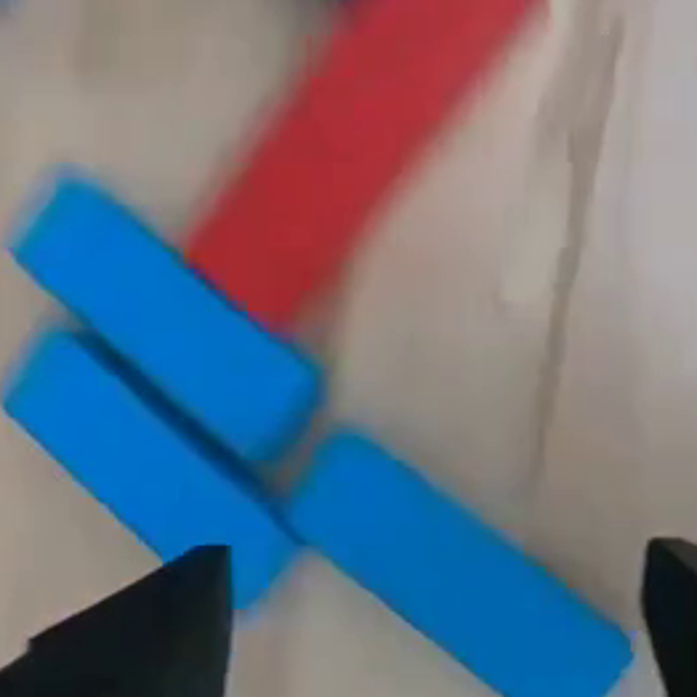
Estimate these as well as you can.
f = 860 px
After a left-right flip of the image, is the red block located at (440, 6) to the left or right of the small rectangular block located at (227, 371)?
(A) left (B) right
(A)
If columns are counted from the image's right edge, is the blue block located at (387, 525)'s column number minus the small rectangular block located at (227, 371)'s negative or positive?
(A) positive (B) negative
(B)
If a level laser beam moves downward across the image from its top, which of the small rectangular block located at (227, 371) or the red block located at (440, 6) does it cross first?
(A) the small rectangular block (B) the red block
(B)
